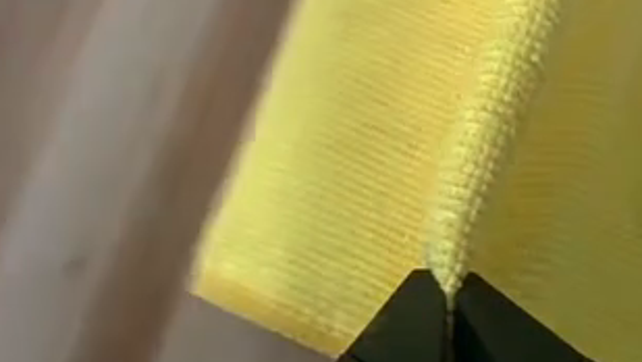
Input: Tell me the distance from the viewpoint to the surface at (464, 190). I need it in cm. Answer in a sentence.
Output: It's about 10.3 cm away.
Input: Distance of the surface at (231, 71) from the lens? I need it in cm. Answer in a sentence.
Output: It's 16.8 cm away.
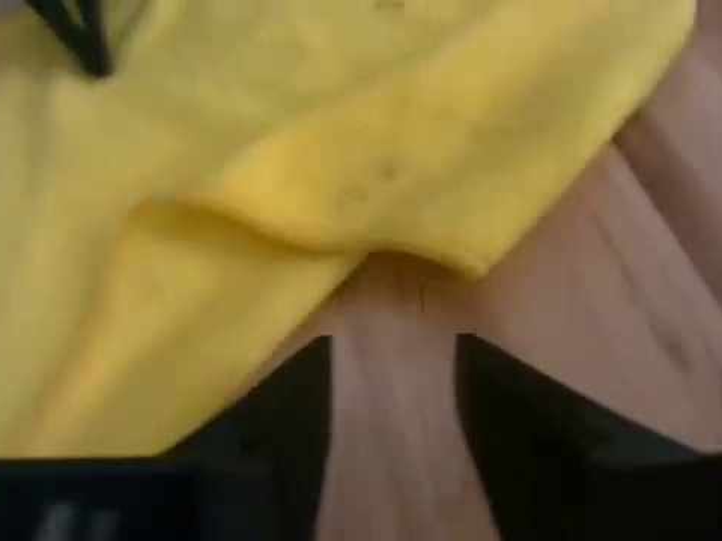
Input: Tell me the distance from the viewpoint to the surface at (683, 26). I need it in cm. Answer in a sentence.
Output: It's about 16.6 cm away.
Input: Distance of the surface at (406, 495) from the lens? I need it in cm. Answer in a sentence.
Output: It's 11.8 cm away.
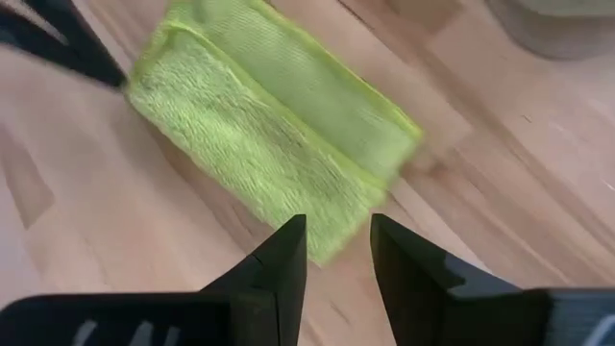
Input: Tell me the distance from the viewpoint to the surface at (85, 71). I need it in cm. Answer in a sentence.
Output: It's about 15.1 cm away.
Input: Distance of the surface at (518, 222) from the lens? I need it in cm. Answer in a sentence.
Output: It's 14.8 cm away.
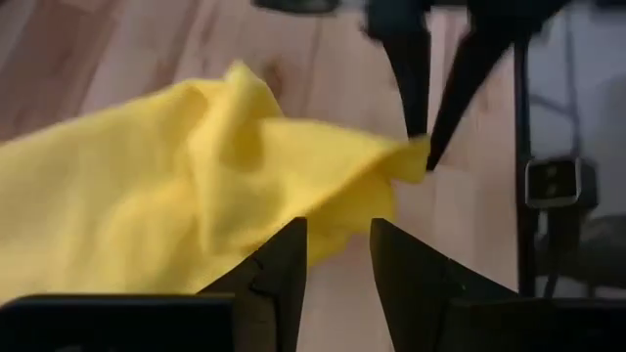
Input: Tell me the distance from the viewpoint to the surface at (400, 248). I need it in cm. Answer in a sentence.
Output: It's about 7.9 cm away.
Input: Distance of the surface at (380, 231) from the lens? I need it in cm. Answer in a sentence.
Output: It's 9.1 cm away.
